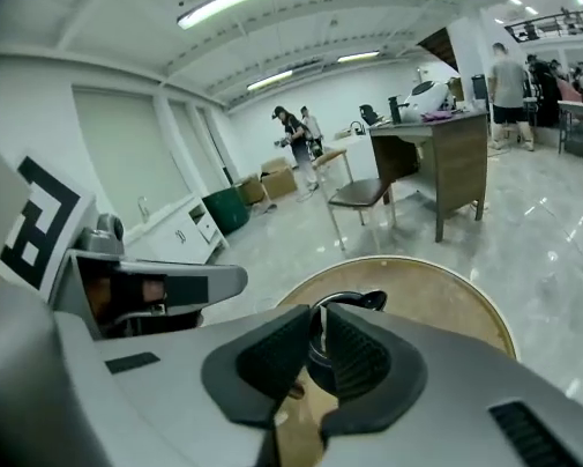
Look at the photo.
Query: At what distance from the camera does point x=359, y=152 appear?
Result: 2.285 metres.
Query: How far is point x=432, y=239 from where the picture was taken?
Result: 0.939 metres.
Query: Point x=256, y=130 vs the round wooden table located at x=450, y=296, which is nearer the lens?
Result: The round wooden table located at x=450, y=296.
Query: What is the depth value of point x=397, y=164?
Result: 1.324 metres.
